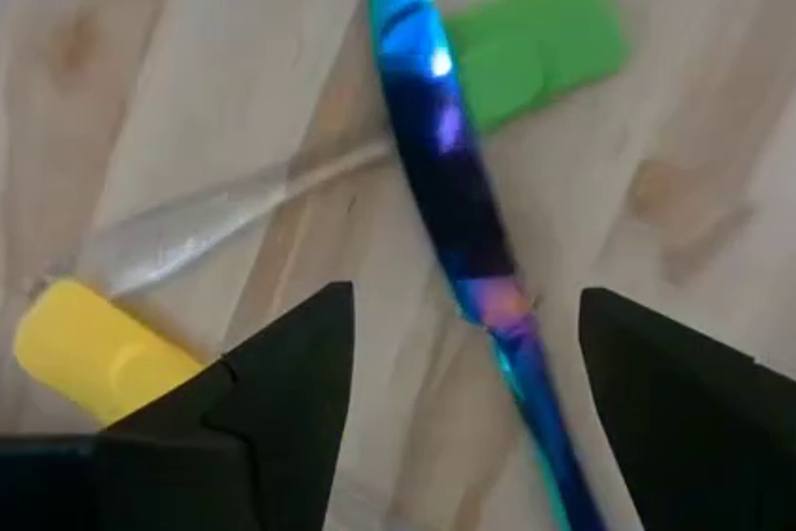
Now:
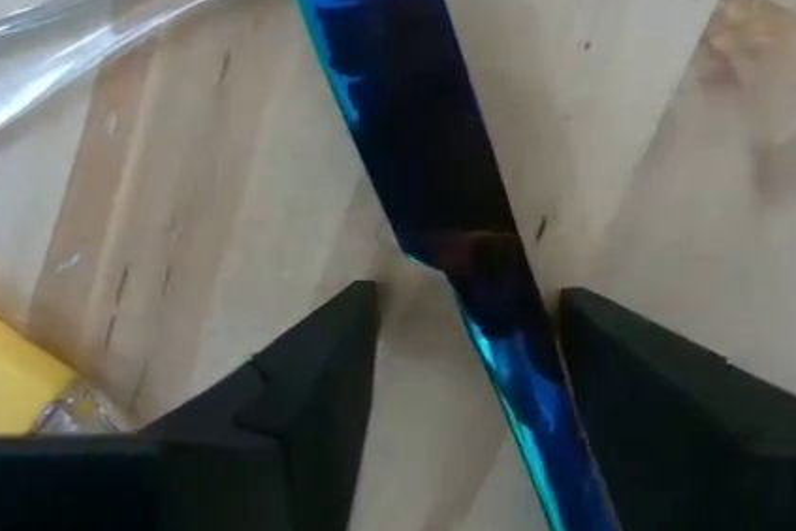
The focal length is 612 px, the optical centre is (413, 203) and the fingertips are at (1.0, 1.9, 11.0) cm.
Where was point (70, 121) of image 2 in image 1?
[255, 237]
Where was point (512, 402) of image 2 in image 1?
[524, 406]
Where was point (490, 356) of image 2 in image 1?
[511, 378]
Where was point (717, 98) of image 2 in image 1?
[638, 225]
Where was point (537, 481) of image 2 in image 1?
[541, 466]
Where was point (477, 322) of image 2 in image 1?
[503, 351]
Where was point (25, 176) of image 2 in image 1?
[225, 271]
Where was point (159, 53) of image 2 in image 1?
[310, 199]
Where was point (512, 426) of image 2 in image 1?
[525, 428]
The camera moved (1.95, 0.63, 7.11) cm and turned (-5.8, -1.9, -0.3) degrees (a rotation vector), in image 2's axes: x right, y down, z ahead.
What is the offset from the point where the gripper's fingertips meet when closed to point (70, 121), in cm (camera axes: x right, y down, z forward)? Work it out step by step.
In image 1: (255, 237)
Lens distortion: small
With the camera's turn undone = (255, 237) rotated by (5.8, 1.9, 0.3) degrees = (277, 174)
Parallax in x = 277 − 70 = 207 px
Pixels from centre = 277 − 413 = -136 px
Depth = (focal length × move right − pixels from centre × move ahead) ÷ parallax = (612 × 1.95 − (-136) × 7.11) ÷ 207 = (1193.4 − (-966.96)) ÷ 207 = 2160.36 ÷ 207 = 10.4 cm
Right of the camera = (x − centre x) × depth ÷ focal length = (70 − 413) × 10.4 ÷ 612 = -5.8 cm
Down from the camera = (y − centre y) × depth ÷ focal length = (121 − 203) × 10.4 ÷ 612 = -1.4 cm
Offset = (right, down, depth) − fingertips = (-5.8, -1.4, 10.4) − (1.0, 1.9, 11.0) = (-6.8, -3.3, -0.6) cm
Between the fingers? no
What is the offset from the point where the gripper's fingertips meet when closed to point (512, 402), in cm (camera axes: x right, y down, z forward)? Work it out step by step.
In image 1: (524, 406)
Lens distortion: small
With the camera's turn undone = (524, 406) rotated by (5.8, 1.9, 0.3) degrees = (541, 341)
Parallax in y = 341 − 402 = -61 px
Pixels from centre = 341 − 203 = 138 px
Depth = (focal length × move down − pixels from centre × move ahead) ÷ parallax = (612 × 0.63 − 138 × 7.11) ÷ (-61) = (385.56 − 981.18) ÷ (-61) = -595.62 ÷ (-61) = 9.8 cm
Right of the camera = (x − centre x) × depth ÷ focal length = (512 − 413) × 9.8 ÷ 612 = 1.6 cm
Down from the camera = (y − centre y) × depth ÷ focal length = (402 − 203) × 9.8 ÷ 612 = 3.2 cm
Offset = (right, down, depth) − fingertips = (1.6, 3.2, 9.8) − (1.0, 1.9, 11.0) = (0.6, 1.3, -1.2) cm
Between the fingers? yes
